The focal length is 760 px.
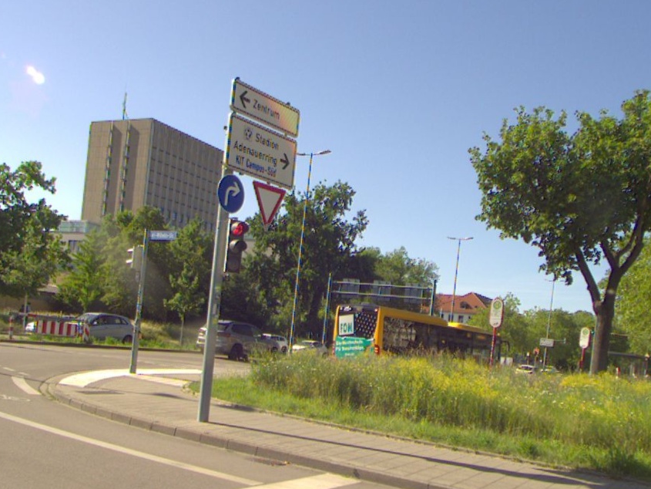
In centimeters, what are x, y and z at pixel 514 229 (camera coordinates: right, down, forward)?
(660, -43, 2732)

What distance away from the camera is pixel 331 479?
29.8ft

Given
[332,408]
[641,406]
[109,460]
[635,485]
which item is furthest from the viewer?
[641,406]

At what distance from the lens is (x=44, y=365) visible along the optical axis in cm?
1862

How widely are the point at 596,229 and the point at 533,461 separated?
49.5 feet

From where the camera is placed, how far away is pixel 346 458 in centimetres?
1001

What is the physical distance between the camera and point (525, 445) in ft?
38.1

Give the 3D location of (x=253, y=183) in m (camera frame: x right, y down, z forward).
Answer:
(-1.18, -0.92, 12.48)

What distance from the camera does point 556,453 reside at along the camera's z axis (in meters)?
11.5

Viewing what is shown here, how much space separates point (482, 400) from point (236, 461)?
567 cm

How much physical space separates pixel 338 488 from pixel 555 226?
1832 cm

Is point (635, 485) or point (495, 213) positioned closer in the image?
point (635, 485)

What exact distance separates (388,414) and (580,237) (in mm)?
13524

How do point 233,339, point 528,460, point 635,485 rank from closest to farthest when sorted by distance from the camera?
point 635,485 < point 528,460 < point 233,339

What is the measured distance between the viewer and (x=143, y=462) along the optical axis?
8543mm

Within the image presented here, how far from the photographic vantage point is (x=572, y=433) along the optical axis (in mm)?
12744

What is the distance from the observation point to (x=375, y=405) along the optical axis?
14.5 metres

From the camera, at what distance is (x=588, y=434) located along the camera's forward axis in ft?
41.4

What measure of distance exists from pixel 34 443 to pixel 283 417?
542 cm

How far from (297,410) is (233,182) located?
4.26 m

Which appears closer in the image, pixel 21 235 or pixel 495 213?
pixel 495 213

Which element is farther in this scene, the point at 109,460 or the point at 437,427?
the point at 437,427

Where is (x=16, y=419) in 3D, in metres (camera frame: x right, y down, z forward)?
(-4.46, 2.42, 10.55)
